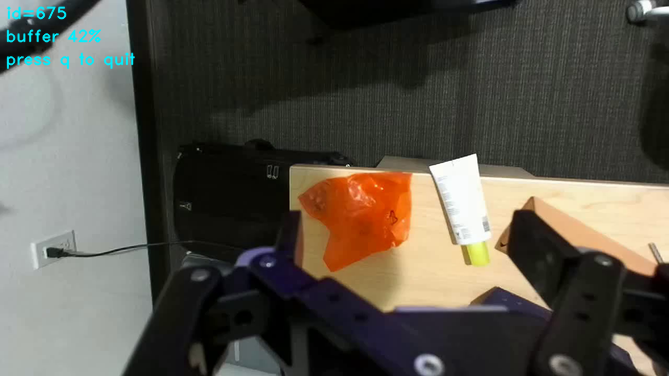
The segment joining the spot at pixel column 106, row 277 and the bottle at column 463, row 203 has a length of 1208 millimetres.
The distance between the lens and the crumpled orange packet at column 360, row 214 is 466 millimetres.
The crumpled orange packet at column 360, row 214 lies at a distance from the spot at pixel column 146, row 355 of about 392 millimetres.
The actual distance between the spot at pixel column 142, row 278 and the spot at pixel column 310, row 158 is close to 775 millimetres.
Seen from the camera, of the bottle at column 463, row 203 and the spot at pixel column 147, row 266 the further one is the spot at pixel column 147, row 266.
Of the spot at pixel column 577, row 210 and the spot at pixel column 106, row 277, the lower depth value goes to the spot at pixel column 577, row 210.
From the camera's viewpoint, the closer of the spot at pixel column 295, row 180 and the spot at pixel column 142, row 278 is the spot at pixel column 295, row 180.
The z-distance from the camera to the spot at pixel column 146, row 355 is 81 millimetres.
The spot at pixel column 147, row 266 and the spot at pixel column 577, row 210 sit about 1394 millimetres from each other.
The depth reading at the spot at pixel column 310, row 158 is 1175 millimetres.
